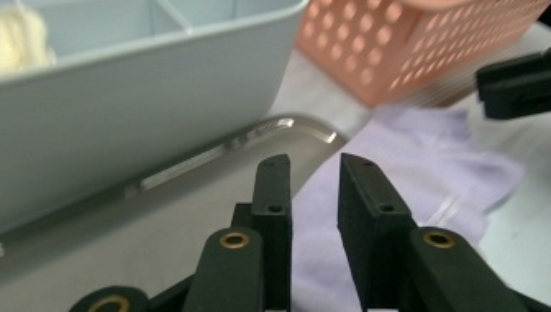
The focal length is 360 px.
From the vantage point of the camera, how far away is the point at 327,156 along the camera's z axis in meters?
0.210

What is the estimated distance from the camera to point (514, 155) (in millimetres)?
249

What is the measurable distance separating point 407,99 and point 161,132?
187 mm

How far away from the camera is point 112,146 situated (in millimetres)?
150

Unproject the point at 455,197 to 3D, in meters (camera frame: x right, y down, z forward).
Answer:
(0.098, 0.023, 0.193)

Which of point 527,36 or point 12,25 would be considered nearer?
point 12,25

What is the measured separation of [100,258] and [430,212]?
158 mm

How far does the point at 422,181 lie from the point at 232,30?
0.427 feet

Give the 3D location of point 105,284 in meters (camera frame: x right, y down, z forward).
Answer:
(-0.068, 0.051, 0.140)

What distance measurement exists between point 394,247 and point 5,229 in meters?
0.154

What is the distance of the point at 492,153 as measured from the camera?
22.7 cm

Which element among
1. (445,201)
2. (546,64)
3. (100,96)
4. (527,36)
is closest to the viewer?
(100,96)

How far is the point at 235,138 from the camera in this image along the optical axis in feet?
0.671

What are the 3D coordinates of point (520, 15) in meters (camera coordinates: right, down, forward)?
(0.219, -0.125, 0.317)

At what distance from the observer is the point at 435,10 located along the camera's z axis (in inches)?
7.53

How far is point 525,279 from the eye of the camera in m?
0.179

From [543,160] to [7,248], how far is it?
0.321 m

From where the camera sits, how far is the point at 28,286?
0.442ft

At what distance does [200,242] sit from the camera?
0.160m

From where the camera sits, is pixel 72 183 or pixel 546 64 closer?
pixel 72 183

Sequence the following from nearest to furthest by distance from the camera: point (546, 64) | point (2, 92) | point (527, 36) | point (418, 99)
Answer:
point (2, 92)
point (546, 64)
point (418, 99)
point (527, 36)

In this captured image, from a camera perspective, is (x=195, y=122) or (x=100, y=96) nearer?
(x=100, y=96)

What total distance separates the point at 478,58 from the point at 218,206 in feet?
0.940
